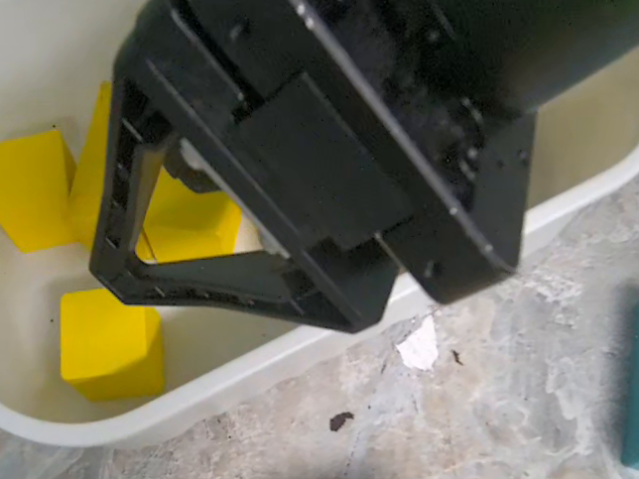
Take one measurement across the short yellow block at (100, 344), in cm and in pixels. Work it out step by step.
Actual size: about 3.5 cm
Endpoints: (61, 345), (162, 343)
Size in pixels = sqrt((162 - 61)^2 + (345 - 343)^2) = 101 px
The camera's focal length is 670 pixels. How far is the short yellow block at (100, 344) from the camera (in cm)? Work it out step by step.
Depth = focal length * actual size / size in pixels = 670 * 3.5 / 101 = 23.2 cm
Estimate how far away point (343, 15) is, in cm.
9.4
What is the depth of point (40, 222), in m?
0.259
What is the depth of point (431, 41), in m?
0.106
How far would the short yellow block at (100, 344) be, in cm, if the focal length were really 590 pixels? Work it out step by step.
Depth = focal length * actual size / size in pixels = 590 * 3.5 / 101 = 20.4 cm
